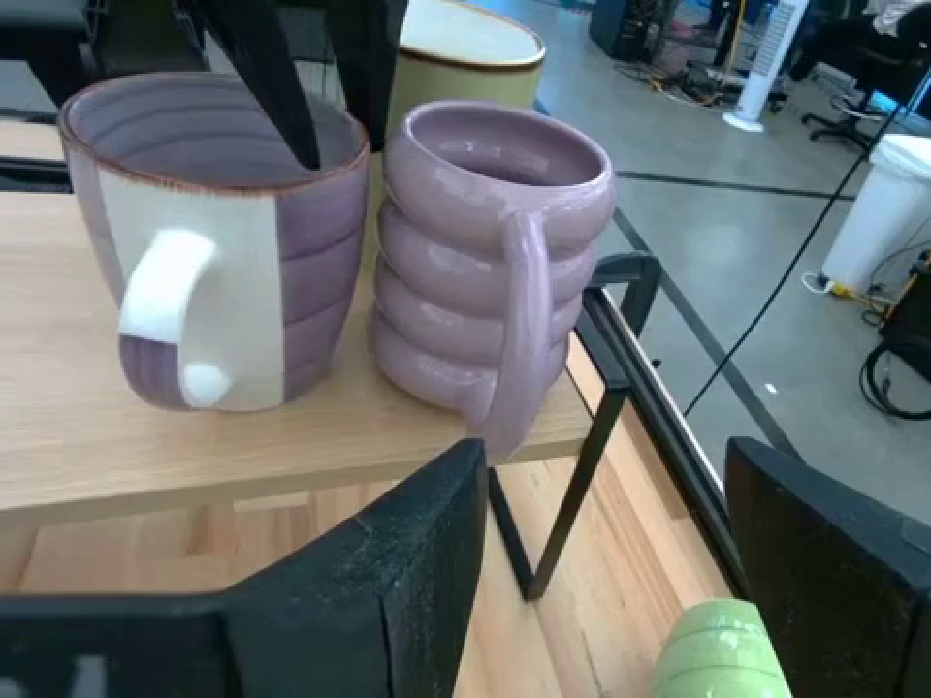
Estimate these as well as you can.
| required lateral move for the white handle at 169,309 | Left. |
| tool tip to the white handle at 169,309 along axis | 2.5in. |
